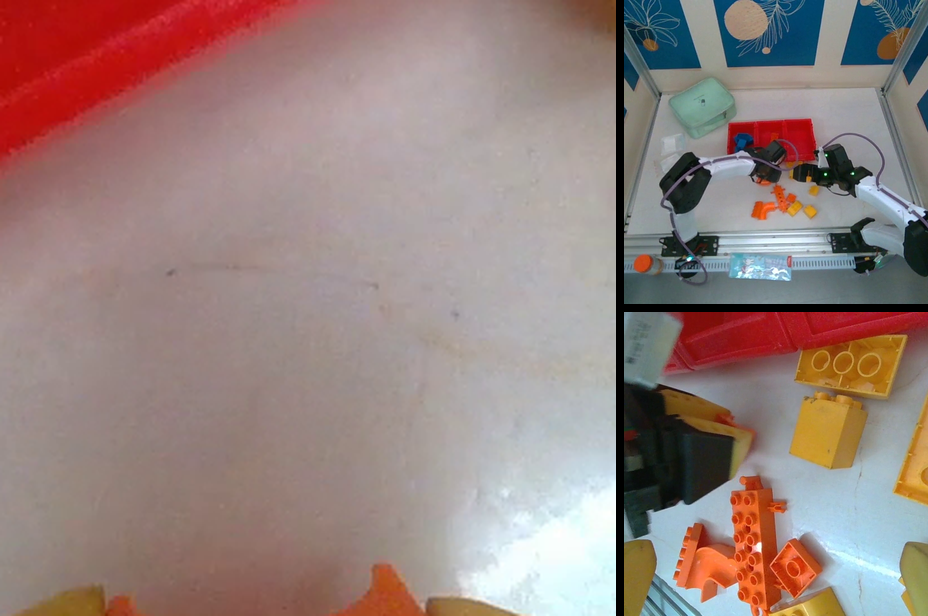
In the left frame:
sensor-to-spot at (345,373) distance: 11 cm
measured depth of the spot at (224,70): 10 cm
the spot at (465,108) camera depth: 11 cm
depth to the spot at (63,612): 9 cm
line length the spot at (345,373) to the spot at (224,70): 4 cm
